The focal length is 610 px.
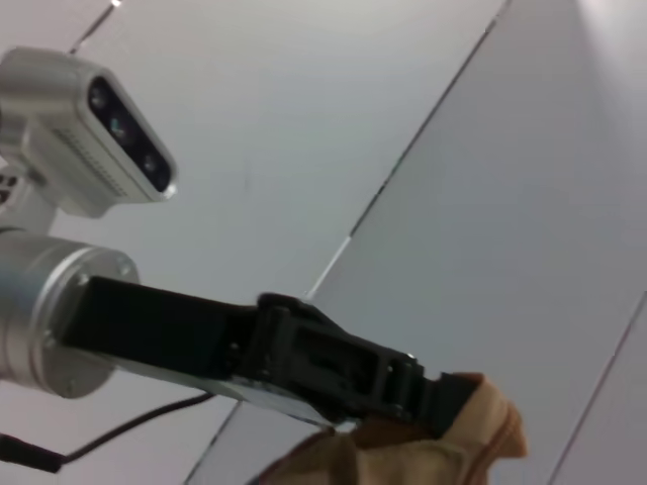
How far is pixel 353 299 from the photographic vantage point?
28.36 inches

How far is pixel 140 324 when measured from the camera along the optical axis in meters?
0.194

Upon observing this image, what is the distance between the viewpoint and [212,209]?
0.728 metres

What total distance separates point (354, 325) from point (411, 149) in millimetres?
256

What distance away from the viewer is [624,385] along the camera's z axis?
50.2 centimetres

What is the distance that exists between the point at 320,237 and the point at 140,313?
1.971 ft

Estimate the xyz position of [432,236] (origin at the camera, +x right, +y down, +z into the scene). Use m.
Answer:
(0.117, -0.008, 0.704)

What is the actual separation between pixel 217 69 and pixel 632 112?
45.7cm

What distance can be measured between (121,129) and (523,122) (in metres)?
0.564

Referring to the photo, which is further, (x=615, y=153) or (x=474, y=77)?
(x=474, y=77)

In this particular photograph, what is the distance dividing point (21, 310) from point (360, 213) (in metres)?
0.632

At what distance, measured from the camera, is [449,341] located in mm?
617

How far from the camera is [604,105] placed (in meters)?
0.673

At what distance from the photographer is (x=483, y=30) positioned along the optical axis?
2.815 ft

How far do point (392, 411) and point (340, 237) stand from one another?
0.634 metres

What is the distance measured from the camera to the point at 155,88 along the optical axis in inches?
27.13

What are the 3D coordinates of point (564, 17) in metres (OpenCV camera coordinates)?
(0.295, -0.286, 0.780)

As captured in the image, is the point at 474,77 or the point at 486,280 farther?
the point at 474,77

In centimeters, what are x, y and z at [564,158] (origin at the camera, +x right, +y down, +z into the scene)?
(25.1, -9.2, 66.2)

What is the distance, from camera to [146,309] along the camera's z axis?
195mm
